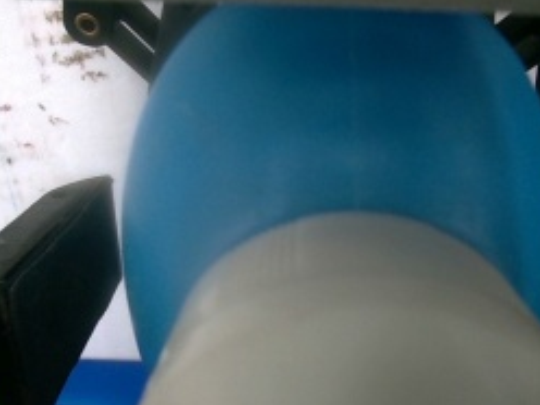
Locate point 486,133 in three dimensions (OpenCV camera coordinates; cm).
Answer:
(2.8, -0.9, 6.1)

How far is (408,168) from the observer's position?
60 mm

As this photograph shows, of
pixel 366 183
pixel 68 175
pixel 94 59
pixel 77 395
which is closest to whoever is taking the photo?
pixel 366 183

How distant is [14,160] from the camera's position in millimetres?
277

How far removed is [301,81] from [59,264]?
50mm

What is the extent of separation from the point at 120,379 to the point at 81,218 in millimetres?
263

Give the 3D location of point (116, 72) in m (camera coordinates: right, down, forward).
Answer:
(-0.083, -0.070, 0.252)

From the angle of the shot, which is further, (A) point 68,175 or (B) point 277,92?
(A) point 68,175

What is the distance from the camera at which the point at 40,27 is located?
0.803 feet

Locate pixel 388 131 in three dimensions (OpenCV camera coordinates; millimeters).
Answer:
(15, -9, 60)

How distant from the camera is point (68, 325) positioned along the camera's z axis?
0.082 m

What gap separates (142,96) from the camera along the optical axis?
0.256 meters

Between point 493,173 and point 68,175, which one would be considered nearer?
point 493,173

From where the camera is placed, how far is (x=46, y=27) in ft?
0.803

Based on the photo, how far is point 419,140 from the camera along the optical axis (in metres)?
0.060

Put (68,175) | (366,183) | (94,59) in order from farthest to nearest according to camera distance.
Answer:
1. (68,175)
2. (94,59)
3. (366,183)

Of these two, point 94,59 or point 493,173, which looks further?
point 94,59

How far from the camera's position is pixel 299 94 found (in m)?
0.061

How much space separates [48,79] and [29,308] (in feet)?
0.725

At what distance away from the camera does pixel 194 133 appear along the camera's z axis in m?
0.065

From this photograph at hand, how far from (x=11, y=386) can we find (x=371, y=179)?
0.060 metres

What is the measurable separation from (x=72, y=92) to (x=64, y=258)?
0.205m

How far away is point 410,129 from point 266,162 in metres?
0.019
